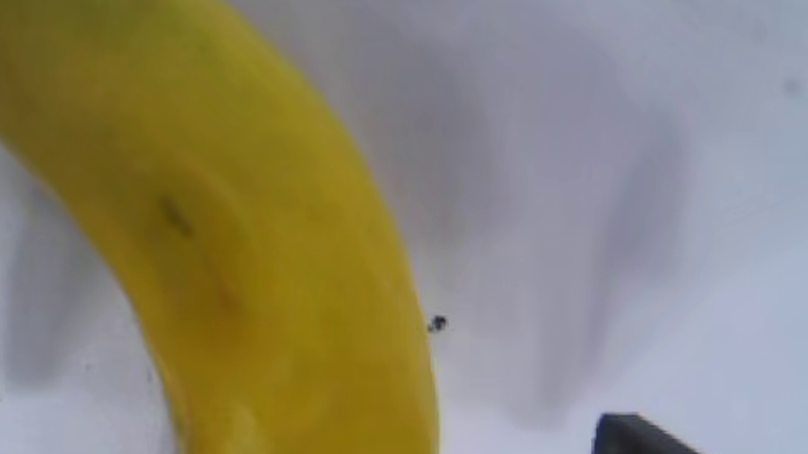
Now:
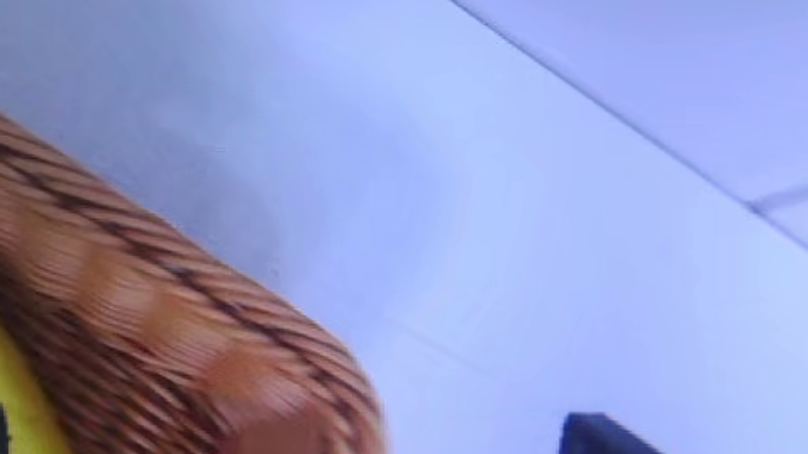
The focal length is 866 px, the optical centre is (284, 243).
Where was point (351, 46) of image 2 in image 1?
out of view
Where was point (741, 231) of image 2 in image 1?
out of view
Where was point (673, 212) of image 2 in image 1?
out of view
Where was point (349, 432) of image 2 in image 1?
out of view
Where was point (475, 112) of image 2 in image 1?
out of view
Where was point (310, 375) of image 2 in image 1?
out of view
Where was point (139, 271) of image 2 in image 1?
out of view
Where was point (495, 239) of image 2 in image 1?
out of view
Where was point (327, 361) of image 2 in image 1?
out of view
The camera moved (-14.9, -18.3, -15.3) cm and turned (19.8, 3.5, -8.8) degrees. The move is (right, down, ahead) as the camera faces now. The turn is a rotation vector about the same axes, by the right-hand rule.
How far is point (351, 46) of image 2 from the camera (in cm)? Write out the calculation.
Same point in image 1: out of view, so can't triangulate
Depth by eye: about 31.1 cm
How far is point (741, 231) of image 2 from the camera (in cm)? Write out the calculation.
Same point in image 1: out of view, so can't triangulate
Depth by eye: about 31.6 cm
